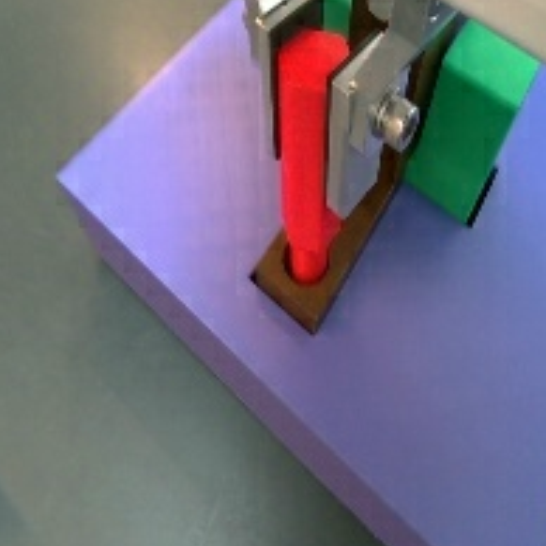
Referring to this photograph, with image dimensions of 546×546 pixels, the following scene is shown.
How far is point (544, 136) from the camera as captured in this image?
0.698 ft

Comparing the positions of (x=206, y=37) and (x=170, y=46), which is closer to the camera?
(x=206, y=37)

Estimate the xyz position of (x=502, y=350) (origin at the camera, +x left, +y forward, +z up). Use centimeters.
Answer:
(-9.2, 17.2, -2.3)

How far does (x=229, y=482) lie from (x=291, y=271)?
83 mm

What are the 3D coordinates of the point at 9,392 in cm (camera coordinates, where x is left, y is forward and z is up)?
(13.1, 22.7, -4.5)

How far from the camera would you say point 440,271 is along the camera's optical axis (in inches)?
7.32

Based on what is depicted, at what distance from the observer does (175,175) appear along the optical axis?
0.208m

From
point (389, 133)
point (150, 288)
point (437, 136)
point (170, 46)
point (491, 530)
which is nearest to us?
point (389, 133)

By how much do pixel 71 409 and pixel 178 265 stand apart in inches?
3.38

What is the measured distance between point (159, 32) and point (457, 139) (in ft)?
0.790

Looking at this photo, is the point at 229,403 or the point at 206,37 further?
the point at 206,37

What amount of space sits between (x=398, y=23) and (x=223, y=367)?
13.4 centimetres

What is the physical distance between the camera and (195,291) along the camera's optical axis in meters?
0.185

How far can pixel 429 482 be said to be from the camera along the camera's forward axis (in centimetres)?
15.5

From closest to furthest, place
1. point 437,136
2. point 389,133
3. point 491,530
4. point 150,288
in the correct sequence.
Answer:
point 389,133 → point 491,530 → point 437,136 → point 150,288

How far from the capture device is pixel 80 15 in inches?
13.14

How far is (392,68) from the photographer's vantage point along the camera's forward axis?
0.108 meters

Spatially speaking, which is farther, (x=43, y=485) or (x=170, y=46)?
(x=170, y=46)

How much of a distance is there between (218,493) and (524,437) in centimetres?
13.2

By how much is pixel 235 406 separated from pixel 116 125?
121 millimetres

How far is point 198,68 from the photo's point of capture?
23.5cm

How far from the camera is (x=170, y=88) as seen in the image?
229 millimetres

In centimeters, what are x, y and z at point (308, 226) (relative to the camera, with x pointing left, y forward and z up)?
(-1.3, 15.9, 1.3)
